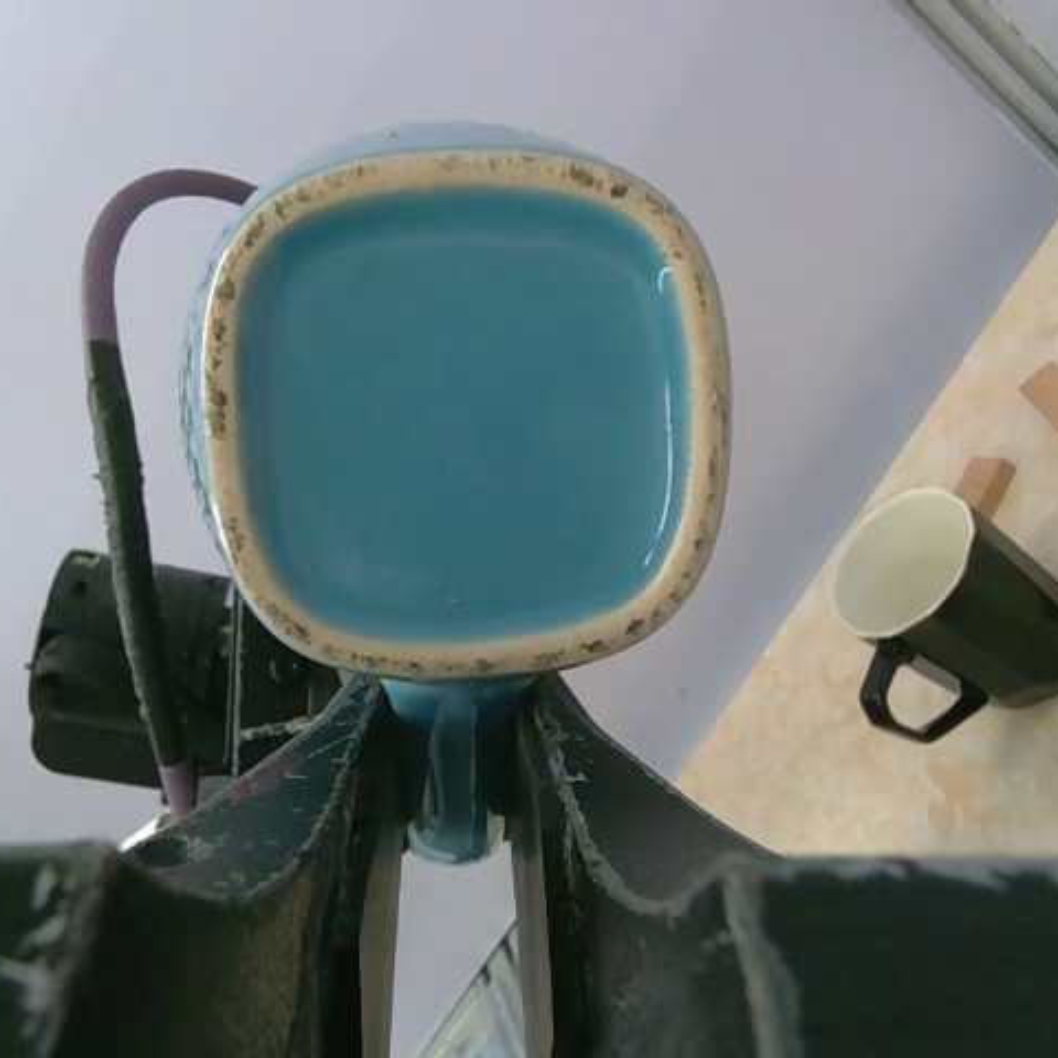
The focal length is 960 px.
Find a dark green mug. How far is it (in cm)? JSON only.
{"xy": [964, 607], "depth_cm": 43.7}
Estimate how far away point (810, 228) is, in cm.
69.6
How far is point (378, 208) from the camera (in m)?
0.09
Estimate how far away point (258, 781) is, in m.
0.09
